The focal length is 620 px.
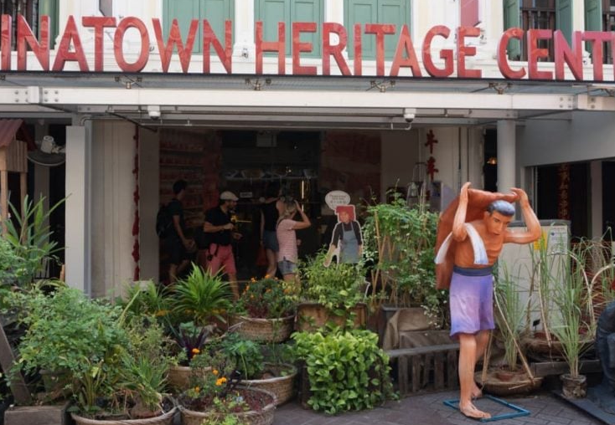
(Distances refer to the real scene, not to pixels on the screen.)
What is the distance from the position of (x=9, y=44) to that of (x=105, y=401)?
446cm

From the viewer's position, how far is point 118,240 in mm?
9280

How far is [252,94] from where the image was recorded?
23.0 ft

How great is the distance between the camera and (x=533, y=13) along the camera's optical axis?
1010 centimetres

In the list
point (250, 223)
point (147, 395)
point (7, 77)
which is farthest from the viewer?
point (250, 223)

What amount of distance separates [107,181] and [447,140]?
5.38m

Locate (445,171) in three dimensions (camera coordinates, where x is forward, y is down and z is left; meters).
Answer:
(10.12, -0.68, -2.26)

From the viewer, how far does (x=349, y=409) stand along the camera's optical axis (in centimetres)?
573

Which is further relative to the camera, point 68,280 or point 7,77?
point 68,280

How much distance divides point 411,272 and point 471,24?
4018mm

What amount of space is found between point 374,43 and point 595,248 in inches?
186

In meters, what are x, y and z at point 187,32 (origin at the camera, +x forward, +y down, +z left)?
(9.17, -2.71, 1.81)

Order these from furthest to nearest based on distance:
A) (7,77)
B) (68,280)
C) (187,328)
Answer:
(68,280), (7,77), (187,328)

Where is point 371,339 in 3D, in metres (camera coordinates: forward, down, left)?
(5.88, 1.19, -0.60)

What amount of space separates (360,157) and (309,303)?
5.51 m

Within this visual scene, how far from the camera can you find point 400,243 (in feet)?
23.0

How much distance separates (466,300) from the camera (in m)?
5.67

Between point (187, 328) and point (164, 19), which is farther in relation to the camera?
point (164, 19)

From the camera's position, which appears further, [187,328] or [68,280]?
[68,280]

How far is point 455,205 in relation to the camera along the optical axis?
5829 mm

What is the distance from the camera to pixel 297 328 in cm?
700

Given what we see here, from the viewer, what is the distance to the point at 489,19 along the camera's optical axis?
382 inches

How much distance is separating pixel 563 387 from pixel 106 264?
6.41 m
